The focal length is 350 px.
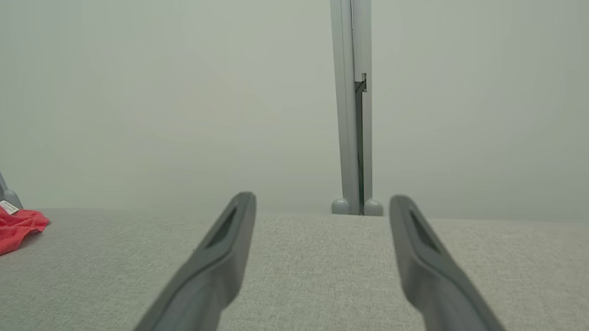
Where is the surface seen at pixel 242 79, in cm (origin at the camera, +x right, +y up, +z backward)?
(-9.9, 16.6, -68.5)

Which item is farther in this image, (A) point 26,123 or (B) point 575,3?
(A) point 26,123

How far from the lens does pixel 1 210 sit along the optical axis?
19.07 inches

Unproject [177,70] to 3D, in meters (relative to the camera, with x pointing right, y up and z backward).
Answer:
(-0.234, 0.191, -0.719)

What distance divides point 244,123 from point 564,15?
0.583 m

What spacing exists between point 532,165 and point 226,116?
59.5cm

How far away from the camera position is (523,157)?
0.576 meters

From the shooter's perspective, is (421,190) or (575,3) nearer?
(575,3)

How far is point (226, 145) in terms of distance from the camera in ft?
2.464

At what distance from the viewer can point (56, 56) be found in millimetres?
793

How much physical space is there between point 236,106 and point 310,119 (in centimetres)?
15.5

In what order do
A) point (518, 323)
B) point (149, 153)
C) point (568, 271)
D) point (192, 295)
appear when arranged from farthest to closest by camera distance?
point (149, 153) → point (568, 271) → point (518, 323) → point (192, 295)

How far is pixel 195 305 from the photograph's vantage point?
6.9 centimetres

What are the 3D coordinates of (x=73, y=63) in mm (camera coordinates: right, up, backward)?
(-477, 221, -786)

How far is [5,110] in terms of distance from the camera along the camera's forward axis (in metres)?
0.899

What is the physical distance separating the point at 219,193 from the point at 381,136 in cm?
39.2

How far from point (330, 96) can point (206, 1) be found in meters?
0.282

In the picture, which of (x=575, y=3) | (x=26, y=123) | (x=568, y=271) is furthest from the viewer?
(x=26, y=123)

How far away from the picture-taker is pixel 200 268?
0.255 ft

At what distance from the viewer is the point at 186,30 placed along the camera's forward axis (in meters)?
0.683

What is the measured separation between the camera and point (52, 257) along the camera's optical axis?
40.2 cm

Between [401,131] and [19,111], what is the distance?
0.912m

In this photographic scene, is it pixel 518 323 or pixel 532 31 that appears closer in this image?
pixel 518 323
